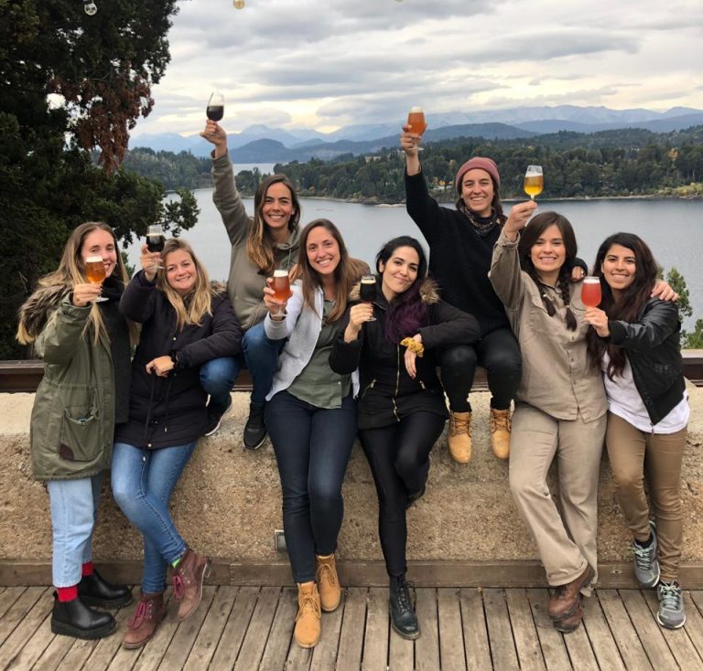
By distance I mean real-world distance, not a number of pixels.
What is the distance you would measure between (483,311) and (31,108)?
39.8 feet

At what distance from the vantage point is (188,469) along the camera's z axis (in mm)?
3115

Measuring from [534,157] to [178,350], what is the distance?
1093 centimetres

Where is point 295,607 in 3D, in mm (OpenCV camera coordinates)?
(-285, 1381, 3064)

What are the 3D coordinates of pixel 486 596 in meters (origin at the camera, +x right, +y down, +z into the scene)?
(0.69, 1.33, 3.09)

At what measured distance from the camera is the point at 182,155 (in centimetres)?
3856

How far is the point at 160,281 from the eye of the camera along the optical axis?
3.07 meters

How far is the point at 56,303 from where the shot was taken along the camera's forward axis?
2.83m

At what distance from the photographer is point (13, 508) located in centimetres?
322

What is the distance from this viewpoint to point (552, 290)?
301 cm

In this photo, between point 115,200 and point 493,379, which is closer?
point 493,379

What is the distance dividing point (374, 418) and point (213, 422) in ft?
2.79

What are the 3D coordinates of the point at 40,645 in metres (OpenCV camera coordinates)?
(-1.47, 1.47, 2.87)

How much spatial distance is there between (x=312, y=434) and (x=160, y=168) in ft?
111

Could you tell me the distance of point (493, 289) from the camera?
10.2 ft

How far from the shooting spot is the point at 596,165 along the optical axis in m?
33.4

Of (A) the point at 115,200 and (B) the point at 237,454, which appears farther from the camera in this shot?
(A) the point at 115,200

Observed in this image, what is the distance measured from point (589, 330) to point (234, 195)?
2111 mm

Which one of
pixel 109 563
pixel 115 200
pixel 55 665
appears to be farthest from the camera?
pixel 115 200

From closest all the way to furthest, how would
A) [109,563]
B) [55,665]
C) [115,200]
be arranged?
1. [55,665]
2. [109,563]
3. [115,200]

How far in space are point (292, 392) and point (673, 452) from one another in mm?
1828

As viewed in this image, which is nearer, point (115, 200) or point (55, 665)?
point (55, 665)

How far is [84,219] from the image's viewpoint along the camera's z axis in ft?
43.3
